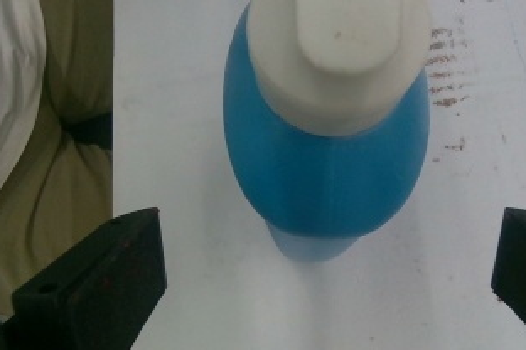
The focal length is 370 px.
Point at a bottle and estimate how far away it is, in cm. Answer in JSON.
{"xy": [326, 98], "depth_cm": 5.9}
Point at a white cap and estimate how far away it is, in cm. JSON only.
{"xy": [338, 49], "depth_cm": 5.1}
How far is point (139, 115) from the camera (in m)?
0.261
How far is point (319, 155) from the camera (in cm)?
7.6
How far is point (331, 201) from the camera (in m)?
0.082
